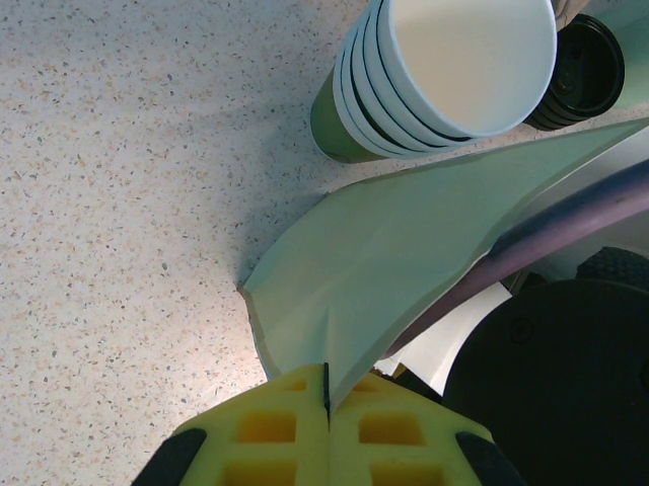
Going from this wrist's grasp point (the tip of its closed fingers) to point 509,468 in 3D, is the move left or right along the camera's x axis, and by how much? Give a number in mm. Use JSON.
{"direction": "right", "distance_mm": 24}

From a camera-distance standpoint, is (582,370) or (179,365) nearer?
(582,370)

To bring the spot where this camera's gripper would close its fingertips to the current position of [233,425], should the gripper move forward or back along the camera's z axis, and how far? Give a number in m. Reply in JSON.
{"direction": "back", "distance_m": 0.028}

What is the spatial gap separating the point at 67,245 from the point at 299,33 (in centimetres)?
24.1

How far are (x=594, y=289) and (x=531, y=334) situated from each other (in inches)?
0.60

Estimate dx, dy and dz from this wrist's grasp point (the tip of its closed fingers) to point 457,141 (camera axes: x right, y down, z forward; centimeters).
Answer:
(6.1, -8.2, 9.2)

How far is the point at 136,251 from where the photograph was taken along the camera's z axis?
0.290m

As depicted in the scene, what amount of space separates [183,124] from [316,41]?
0.427 feet

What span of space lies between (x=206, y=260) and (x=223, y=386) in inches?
3.98

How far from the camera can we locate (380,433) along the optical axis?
71mm

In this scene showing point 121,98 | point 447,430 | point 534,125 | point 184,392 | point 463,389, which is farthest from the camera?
point 534,125

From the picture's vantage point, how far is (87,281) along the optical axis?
0.281 m

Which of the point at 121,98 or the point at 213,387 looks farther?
the point at 213,387

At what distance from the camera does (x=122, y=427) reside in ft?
0.955

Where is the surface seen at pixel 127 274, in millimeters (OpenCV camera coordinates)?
(-145, 24, 289)

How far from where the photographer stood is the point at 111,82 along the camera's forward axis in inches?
11.05

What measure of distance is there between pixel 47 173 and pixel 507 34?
11.66 inches

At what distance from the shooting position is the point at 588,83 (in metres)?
0.355

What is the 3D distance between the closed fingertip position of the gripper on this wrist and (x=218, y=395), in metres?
0.250

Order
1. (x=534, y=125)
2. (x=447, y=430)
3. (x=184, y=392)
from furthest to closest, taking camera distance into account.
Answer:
(x=534, y=125)
(x=184, y=392)
(x=447, y=430)

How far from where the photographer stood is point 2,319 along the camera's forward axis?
266 millimetres

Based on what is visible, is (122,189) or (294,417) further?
(122,189)

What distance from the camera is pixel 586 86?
355 mm

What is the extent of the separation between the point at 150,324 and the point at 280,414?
257 mm

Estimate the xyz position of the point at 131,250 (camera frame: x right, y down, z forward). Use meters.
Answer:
(-0.142, 0.006, 0.289)

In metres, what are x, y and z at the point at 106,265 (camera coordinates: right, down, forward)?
(-0.158, 0.017, 0.284)

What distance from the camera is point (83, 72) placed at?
0.903 feet
